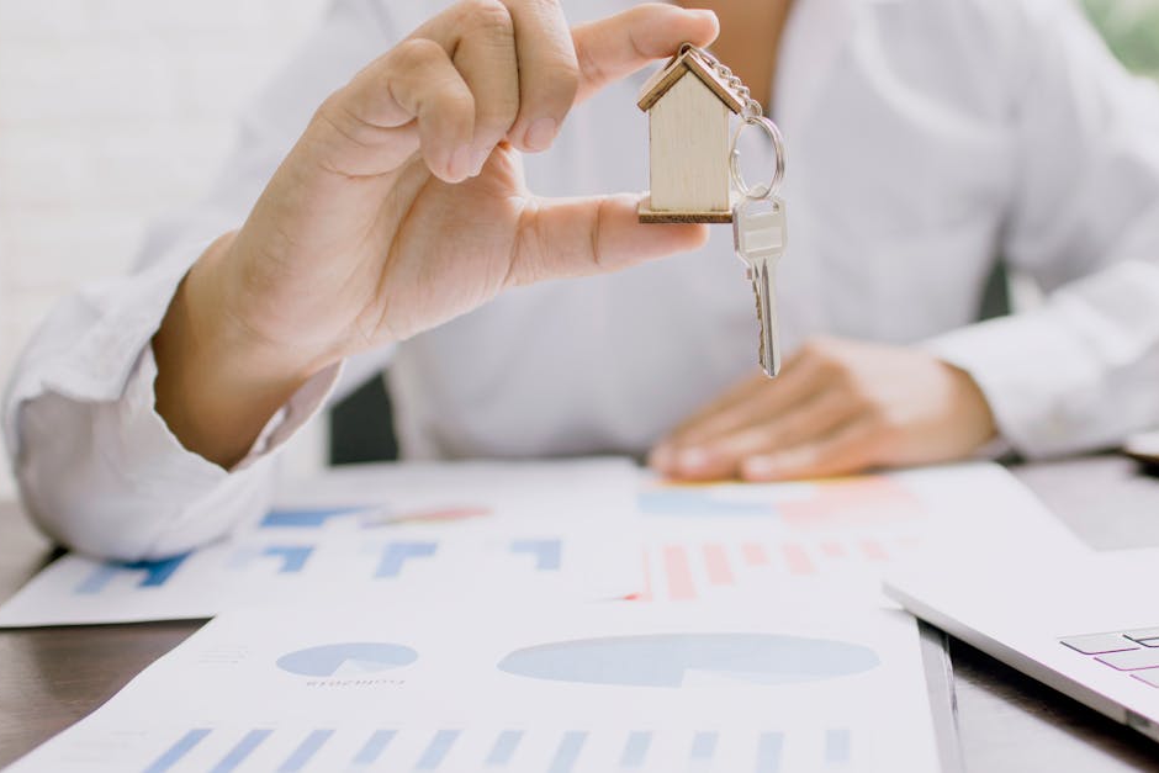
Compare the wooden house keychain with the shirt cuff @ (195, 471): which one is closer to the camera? the wooden house keychain
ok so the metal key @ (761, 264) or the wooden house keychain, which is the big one the wooden house keychain
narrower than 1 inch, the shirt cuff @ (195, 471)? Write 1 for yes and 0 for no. 0
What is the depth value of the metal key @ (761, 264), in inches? approximately 19.4 inches
